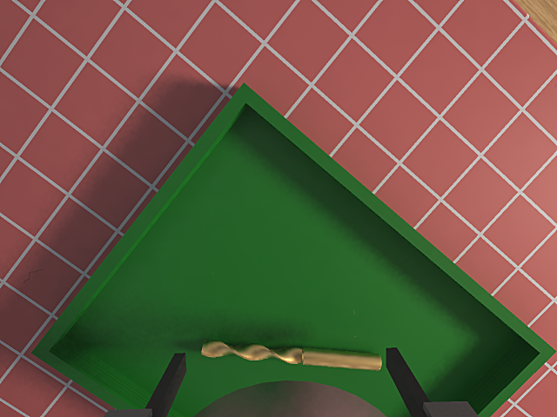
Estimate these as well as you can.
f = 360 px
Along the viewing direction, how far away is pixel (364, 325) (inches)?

7.3 in.

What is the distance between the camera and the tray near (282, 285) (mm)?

179 mm.

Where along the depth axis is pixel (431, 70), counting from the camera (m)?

0.166 m.

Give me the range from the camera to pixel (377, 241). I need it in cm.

17.7 cm.

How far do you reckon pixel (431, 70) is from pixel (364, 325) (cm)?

12.7 cm.

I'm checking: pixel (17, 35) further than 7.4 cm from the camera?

Yep.

